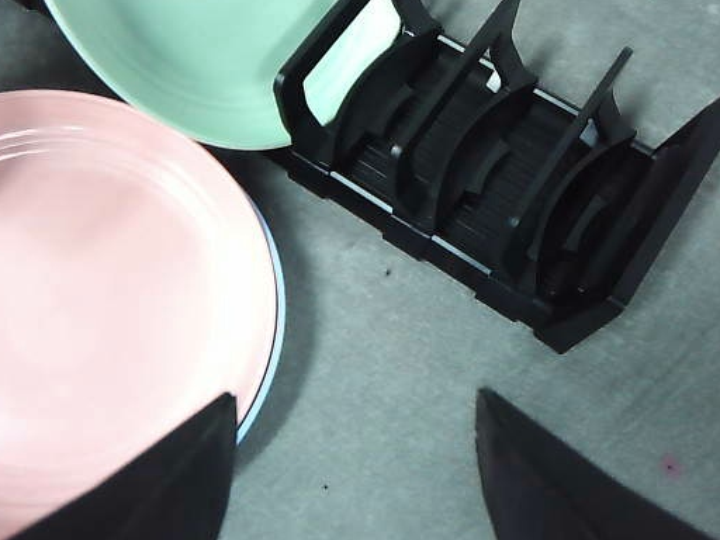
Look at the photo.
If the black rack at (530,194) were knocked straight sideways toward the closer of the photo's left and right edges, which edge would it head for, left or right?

right

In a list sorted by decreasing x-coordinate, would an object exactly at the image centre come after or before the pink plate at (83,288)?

before

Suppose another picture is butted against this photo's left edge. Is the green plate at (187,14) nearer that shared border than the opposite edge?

yes

